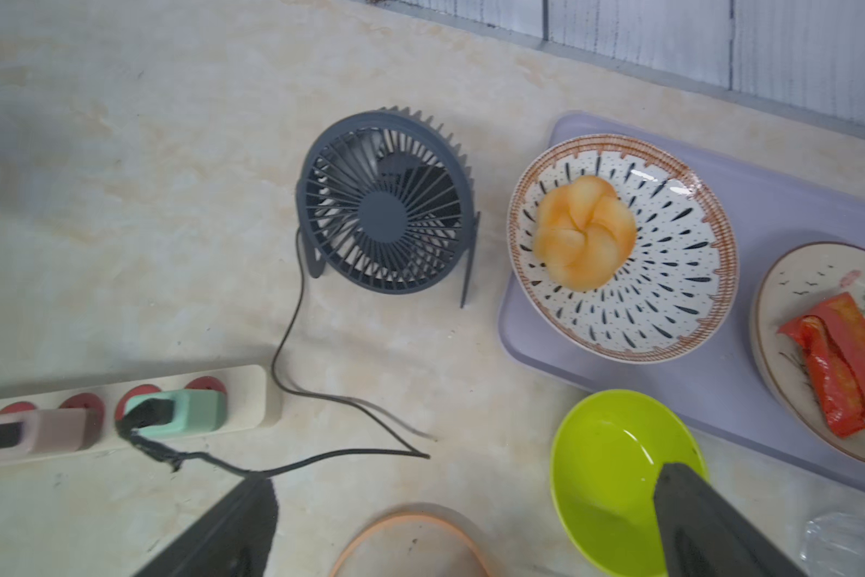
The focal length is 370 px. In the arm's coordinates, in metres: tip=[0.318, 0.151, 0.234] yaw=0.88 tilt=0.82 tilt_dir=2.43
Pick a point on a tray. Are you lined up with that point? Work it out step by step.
Tray: pixel (724, 393)
Spot straight below the gripper: (442, 437)
Offset right in the image ≈ 0.244 m
Offset up in the image ≈ 0.036 m
Image right, in the arm's axes = (cos(yaw), sin(yaw)) = (cos(0.88), sin(0.88)) = (0.637, 0.771)
Image up, in the arm's axes = (-sin(yaw), cos(yaw)) = (-0.771, 0.637)
Move = offset right * image right + offset up * image up = 0.244 * (0.637, 0.771) + 0.036 * (-0.771, 0.637) = (0.128, 0.211) m
Goal = tip + move = (0.318, 0.151) + (0.128, 0.211) = (0.446, 0.362) m
Distance to move = sqrt(0.128^2 + 0.211^2) = 0.247 m
Lined up (within 0.02 m)? 0.247 >= 0.02, so no
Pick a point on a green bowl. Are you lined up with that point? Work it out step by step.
Green bowl: pixel (609, 461)
Spot straight below the gripper: (442, 437)
Offset right in the image ≈ 0.133 m
Offset up in the image ≈ -0.015 m
Image right, in the arm's axes = (cos(yaw), sin(yaw)) = (cos(0.88), sin(0.88)) = (0.637, 0.771)
Image up, in the arm's axes = (-sin(yaw), cos(yaw)) = (-0.771, 0.637)
Move = offset right * image right + offset up * image up = 0.133 * (0.637, 0.771) + (-0.015) * (-0.771, 0.637) = (0.096, 0.093) m
Goal = tip + move = (0.318, 0.151) + (0.096, 0.093) = (0.414, 0.244) m
Distance to move = sqrt(0.096^2 + 0.093^2) = 0.134 m
Lined up (within 0.02 m)? 0.134 >= 0.02, so no
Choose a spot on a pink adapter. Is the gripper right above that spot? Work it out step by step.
Pink adapter: pixel (51, 430)
Spot straight below the gripper: (442, 437)
Offset right in the image ≈ -0.250 m
Offset up in the image ≈ 0.005 m
Image right, in the arm's axes = (cos(yaw), sin(yaw)) = (cos(0.88), sin(0.88)) = (0.637, 0.771)
Image up, in the arm's axes = (-sin(yaw), cos(yaw)) = (-0.771, 0.637)
Move = offset right * image right + offset up * image up = -0.250 * (0.637, 0.771) + 0.005 * (-0.771, 0.637) = (-0.163, -0.190) m
Goal = tip + move = (0.318, 0.151) + (-0.163, -0.190) = (0.155, -0.039) m
Distance to move = sqrt((-0.163)^2 + (-0.190)^2) = 0.250 m
Lined up (within 0.02 m)? 0.250 >= 0.02, so no
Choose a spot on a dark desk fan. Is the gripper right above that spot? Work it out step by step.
Dark desk fan: pixel (388, 206)
Spot straight below the gripper: (442, 437)
Offset right in the image ≈ -0.042 m
Offset up in the image ≈ 0.145 m
Image right, in the arm's axes = (cos(yaw), sin(yaw)) = (cos(0.88), sin(0.88)) = (0.637, 0.771)
Image up, in the arm's axes = (-sin(yaw), cos(yaw)) = (-0.771, 0.637)
Move = offset right * image right + offset up * image up = -0.042 * (0.637, 0.771) + 0.145 * (-0.771, 0.637) = (-0.139, 0.060) m
Goal = tip + move = (0.318, 0.151) + (-0.139, 0.060) = (0.179, 0.211) m
Distance to move = sqrt((-0.139)^2 + 0.060^2) = 0.151 m
Lined up (within 0.02 m)? 0.151 >= 0.02, so no
